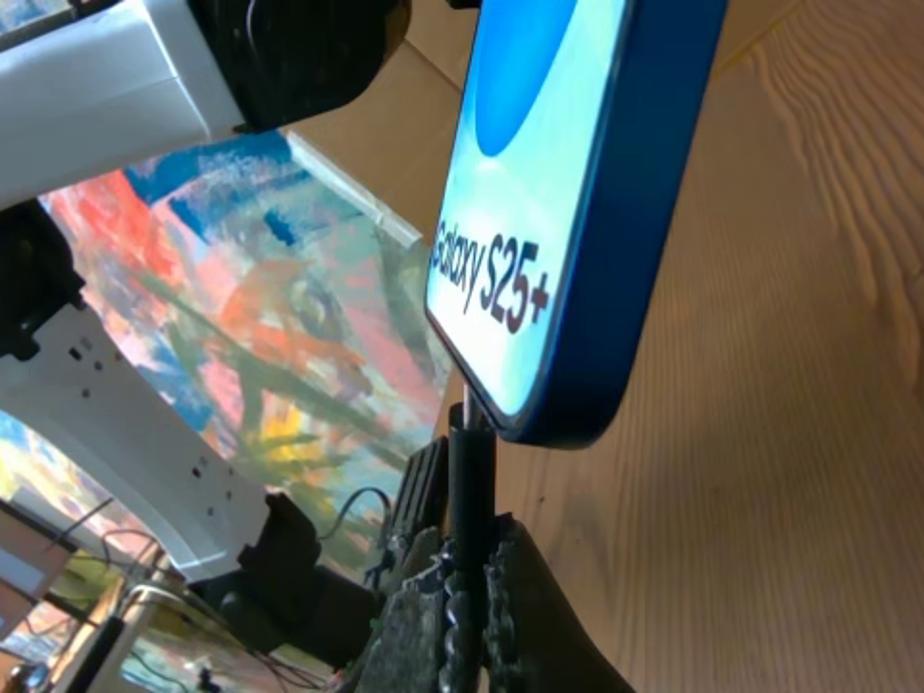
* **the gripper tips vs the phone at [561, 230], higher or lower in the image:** lower
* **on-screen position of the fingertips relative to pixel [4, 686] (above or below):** above
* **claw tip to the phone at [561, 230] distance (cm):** 6
